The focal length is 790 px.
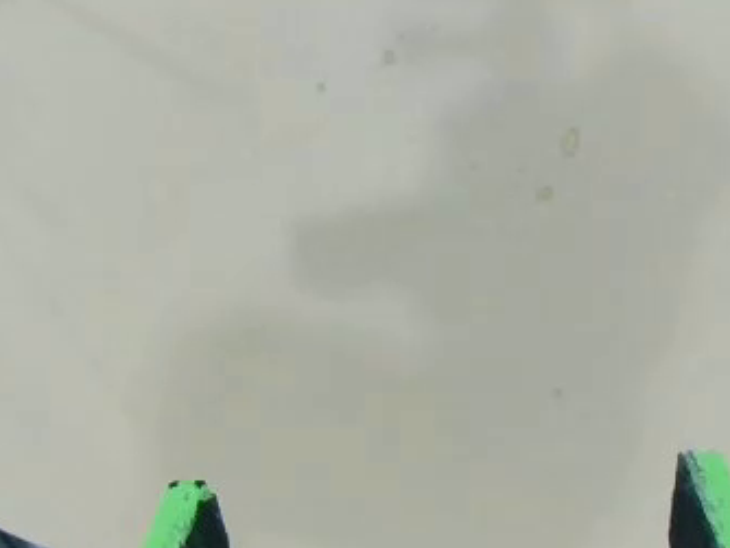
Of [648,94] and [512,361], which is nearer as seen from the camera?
[648,94]

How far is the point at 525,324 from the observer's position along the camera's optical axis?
1.079 ft

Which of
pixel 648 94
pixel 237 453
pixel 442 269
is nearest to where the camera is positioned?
pixel 648 94

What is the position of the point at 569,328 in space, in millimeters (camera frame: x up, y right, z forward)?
(-23, 86, 328)

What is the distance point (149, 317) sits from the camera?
34.4cm

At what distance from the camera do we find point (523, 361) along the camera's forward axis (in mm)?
334

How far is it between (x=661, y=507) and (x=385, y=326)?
16.2cm

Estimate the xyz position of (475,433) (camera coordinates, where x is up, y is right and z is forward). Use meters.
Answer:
(-0.071, 0.049, 0.347)

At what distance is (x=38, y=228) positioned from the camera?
33.5cm

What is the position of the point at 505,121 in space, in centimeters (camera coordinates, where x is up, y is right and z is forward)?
(6.0, 5.5, 30.4)

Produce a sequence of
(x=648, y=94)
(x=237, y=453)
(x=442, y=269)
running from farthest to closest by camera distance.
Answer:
(x=237, y=453) → (x=442, y=269) → (x=648, y=94)

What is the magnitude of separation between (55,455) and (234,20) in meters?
0.227

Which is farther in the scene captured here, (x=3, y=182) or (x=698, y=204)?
(x=3, y=182)

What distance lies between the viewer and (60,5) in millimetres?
305

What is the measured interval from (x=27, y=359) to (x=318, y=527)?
16.2 centimetres

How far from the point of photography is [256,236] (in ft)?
1.076

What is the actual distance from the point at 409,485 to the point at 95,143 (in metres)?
0.208

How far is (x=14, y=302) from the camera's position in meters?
0.348

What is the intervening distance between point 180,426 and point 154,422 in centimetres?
1.3

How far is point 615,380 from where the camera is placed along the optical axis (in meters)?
0.333

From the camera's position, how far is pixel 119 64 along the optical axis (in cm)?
31.1

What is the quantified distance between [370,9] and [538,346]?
156 mm
